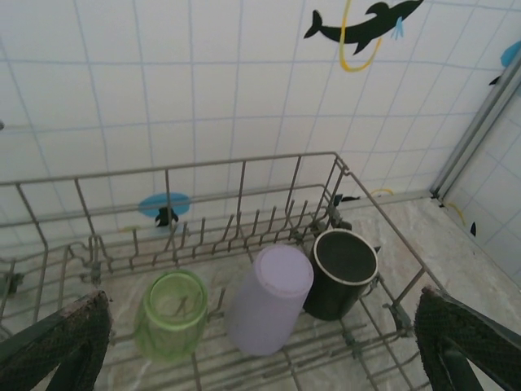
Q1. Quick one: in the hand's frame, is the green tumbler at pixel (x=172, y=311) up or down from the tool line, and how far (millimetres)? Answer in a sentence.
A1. For the arm to point straight at the green tumbler at pixel (x=172, y=311), its up/down shift in the end effector's frame is 174 mm down.

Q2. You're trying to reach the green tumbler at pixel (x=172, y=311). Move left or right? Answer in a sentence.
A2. To reach the green tumbler at pixel (x=172, y=311), the hand has to go left.

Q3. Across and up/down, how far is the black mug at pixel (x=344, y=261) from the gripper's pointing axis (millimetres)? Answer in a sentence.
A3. To center the black mug at pixel (x=344, y=261) on the tool axis, the gripper moves 98 mm to the right and 166 mm down.

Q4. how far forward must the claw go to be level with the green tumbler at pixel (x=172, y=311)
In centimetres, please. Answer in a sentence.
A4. The green tumbler at pixel (x=172, y=311) lies ahead of the gripper tips, along the gripper axis, by 15.8 cm.

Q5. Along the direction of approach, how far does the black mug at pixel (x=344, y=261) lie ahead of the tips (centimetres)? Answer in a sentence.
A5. The black mug at pixel (x=344, y=261) lies ahead of the gripper tips, along the gripper axis, by 22.9 cm.

